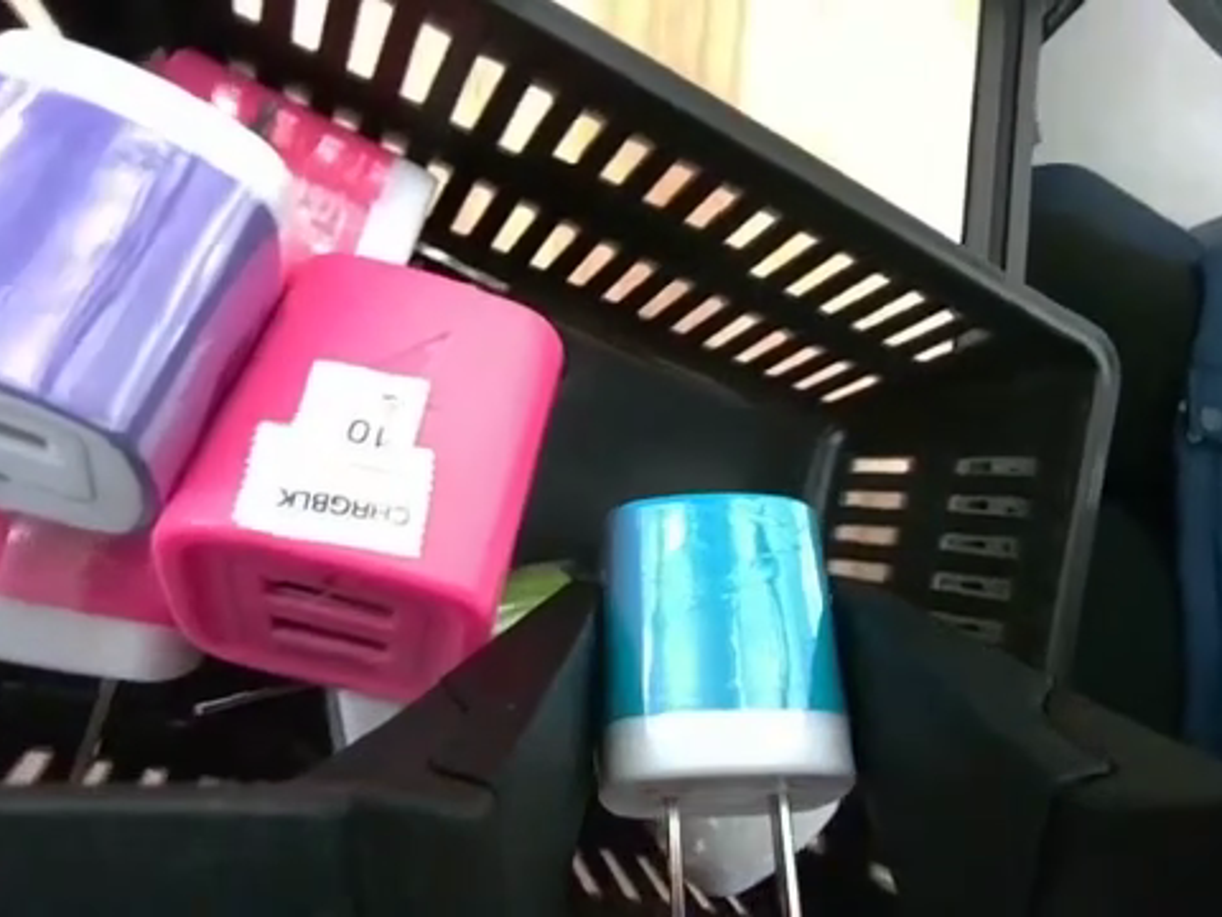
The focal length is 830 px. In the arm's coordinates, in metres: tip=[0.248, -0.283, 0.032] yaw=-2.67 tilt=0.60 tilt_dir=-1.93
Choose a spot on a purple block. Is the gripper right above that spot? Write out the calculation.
Purple block: at (42, 266)
Spot straight below the gripper: (722, 610)
Gap right in the picture ≈ -0.073 m
Gap up in the picture ≈ 0.034 m
Picture right, in the arm's axes = (cos(yaw), sin(yaw)) = (cos(-2.67), sin(-2.67)) = (-0.891, -0.454)
Picture up, in the arm's axes = (-sin(yaw), cos(yaw)) = (0.454, -0.891)
Move = gap right * picture right + gap up * picture up = -0.073 * (-0.891, -0.454) + 0.034 * (0.454, -0.891) = (0.080, 0.003) m
Goal = tip + move = (0.248, -0.283) + (0.080, 0.003) = (0.328, -0.280) m
Distance to move = sqrt(0.080^2 + 0.003^2) = 0.080 m
Lined up (within 0.02 m)? 0.080 >= 0.02, so no
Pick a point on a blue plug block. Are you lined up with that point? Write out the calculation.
Blue plug block: at (716, 599)
Spot straight below the gripper: (722, 610)
Gap right in the picture ≈ -0.009 m
Gap up in the picture ≈ 0.004 m
Picture right, in the arm's axes = (cos(yaw), sin(yaw)) = (cos(-2.67), sin(-2.67)) = (-0.891, -0.454)
Picture up, in the arm's axes = (-sin(yaw), cos(yaw)) = (0.454, -0.891)
Move = gap right * picture right + gap up * picture up = -0.009 * (-0.891, -0.454) + 0.004 * (0.454, -0.891) = (0.010, 0.001) m
Goal = tip + move = (0.248, -0.283) + (0.010, 0.001) = (0.258, -0.282) m
Distance to move = sqrt(0.010^2 + 0.001^2) = 0.010 m
Lined up (within 0.02 m)? 0.010 < 0.02, so yes
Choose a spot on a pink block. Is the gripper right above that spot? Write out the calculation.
Pink block: at (362, 485)
Spot straight below the gripper: (722, 610)
Gap right in the picture ≈ -0.048 m
Gap up in the picture ≈ 0.016 m
Picture right, in the arm's axes = (cos(yaw), sin(yaw)) = (cos(-2.67), sin(-2.67)) = (-0.891, -0.454)
Picture up, in the arm's axes = (-sin(yaw), cos(yaw)) = (0.454, -0.891)
Move = gap right * picture right + gap up * picture up = -0.048 * (-0.891, -0.454) + 0.016 * (0.454, -0.891) = (0.050, 0.008) m
Goal = tip + move = (0.248, -0.283) + (0.050, 0.008) = (0.298, -0.275) m
Distance to move = sqrt(0.050^2 + 0.008^2) = 0.051 m
Lined up (within 0.02 m)? 0.051 >= 0.02, so no
